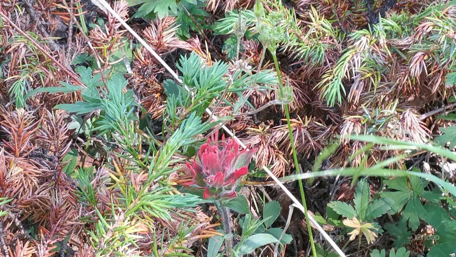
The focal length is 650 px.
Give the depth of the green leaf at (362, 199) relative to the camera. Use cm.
50.4 cm
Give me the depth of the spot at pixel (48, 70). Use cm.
48.2 cm
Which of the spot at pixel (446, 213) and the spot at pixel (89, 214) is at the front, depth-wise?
The spot at pixel (89, 214)
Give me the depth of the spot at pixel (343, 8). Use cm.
50.9 cm
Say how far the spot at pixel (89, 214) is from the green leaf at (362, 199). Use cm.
22.0 cm
